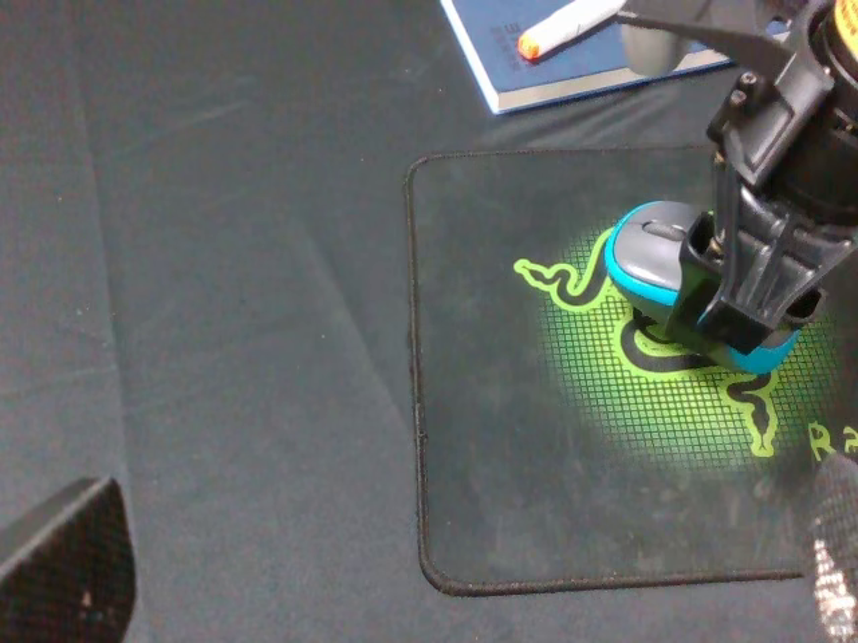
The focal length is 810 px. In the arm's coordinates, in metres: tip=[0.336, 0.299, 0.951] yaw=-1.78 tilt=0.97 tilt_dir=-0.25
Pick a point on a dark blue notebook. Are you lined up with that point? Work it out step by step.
Dark blue notebook: at (536, 74)
Going straight down, the gripper lands: below the image
Error right in the image: about 0.070 m
Error up in the image: about 0.340 m
Image right, in the arm's axes = (cos(yaw), sin(yaw)) = (cos(-1.78), sin(-1.78)) = (-0.208, -0.978)
Image up, in the arm's axes = (-sin(yaw), cos(yaw)) = (0.978, -0.208)
Move = error right * image right + error up * image up = 0.070 * (-0.208, -0.978) + 0.340 * (0.978, -0.208) = (0.318, -0.139) m
Target = tip + move = (0.336, 0.299) + (0.318, -0.139) = (0.654, 0.160) m
Length of the move = sqrt(0.318^2 + (-0.139)^2) = 0.347 m
Lined up (within 0.02 m)? 0.347 >= 0.02, so no
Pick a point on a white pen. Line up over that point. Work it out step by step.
White pen: at (570, 24)
Going straight down, the gripper lands: below the image
Error right in the image: about 0.090 m
Error up in the image: about 0.371 m
Image right, in the arm's axes = (cos(yaw), sin(yaw)) = (cos(-1.78), sin(-1.78)) = (-0.208, -0.978)
Image up, in the arm's axes = (-sin(yaw), cos(yaw)) = (0.978, -0.208)
Move = error right * image right + error up * image up = 0.090 * (-0.208, -0.978) + 0.371 * (0.978, -0.208) = (0.344, -0.165) m
Target = tip + move = (0.336, 0.299) + (0.344, -0.165) = (0.680, 0.134) m
Length of the move = sqrt(0.344^2 + (-0.165)^2) = 0.382 m
Lined up before moving (within 0.02 m)? 0.382 >= 0.02, so no
